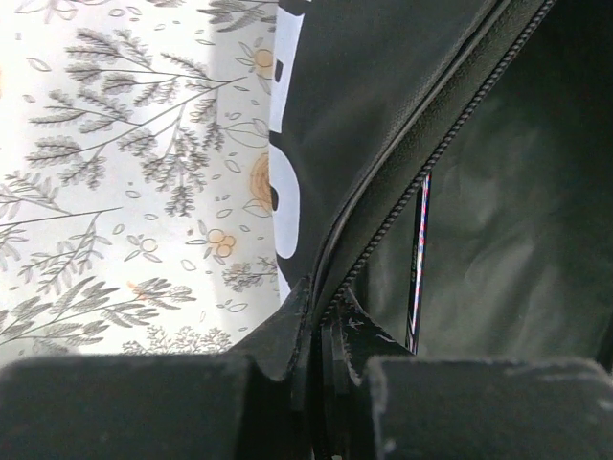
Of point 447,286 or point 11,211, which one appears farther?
point 447,286

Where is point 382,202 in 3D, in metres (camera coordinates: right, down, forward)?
(0.020, -0.007, 0.105)

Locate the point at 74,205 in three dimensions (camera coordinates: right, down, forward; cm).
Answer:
(-12.3, -1.3, 22.4)

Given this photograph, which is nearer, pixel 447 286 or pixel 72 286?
pixel 72 286

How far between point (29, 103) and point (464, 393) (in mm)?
250

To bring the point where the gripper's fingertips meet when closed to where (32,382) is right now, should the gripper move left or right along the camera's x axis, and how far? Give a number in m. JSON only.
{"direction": "left", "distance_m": 0.029}

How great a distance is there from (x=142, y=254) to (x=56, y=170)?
61mm

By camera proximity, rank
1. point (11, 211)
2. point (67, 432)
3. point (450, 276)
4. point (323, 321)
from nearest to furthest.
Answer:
point (67, 432) → point (323, 321) → point (11, 211) → point (450, 276)

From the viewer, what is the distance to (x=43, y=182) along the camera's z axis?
0.721ft

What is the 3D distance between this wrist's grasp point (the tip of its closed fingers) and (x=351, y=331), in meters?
0.058

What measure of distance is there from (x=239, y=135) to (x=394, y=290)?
14.0 centimetres

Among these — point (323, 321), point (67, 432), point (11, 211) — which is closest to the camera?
point (67, 432)

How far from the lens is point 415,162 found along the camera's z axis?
0.102m

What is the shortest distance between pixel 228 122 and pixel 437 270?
0.549 ft

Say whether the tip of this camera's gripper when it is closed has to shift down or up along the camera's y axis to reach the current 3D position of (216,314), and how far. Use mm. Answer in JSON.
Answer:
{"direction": "down", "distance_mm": 30}

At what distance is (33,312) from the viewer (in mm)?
224

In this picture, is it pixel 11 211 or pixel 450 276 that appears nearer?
pixel 11 211

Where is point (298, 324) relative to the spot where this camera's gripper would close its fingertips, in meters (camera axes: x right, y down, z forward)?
(-0.008, 0.002, -0.053)

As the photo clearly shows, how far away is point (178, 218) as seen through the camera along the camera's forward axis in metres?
0.238

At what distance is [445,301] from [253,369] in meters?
0.269

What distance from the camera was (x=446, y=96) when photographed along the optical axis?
3.86 inches

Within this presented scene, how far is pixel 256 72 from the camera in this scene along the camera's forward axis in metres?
0.241

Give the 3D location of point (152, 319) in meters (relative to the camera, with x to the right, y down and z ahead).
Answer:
(-0.088, 0.051, 0.240)

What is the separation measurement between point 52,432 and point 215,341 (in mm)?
227

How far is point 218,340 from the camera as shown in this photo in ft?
0.820

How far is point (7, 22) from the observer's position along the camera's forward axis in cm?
21.0

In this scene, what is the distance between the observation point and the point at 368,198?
0.105 meters
